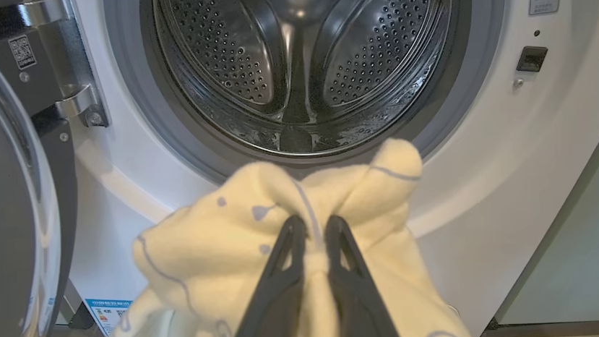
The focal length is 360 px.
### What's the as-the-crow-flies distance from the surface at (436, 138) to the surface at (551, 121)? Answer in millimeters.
Just about 106 millimeters.

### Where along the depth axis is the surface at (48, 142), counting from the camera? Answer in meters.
0.291 meters or so.

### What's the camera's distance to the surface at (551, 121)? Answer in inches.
Close to 12.6 inches.

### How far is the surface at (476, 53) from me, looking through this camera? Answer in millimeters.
Its depth is about 303 millimeters.

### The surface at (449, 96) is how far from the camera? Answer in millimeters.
Around 329 millimeters.

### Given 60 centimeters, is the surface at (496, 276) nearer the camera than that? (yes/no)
Yes

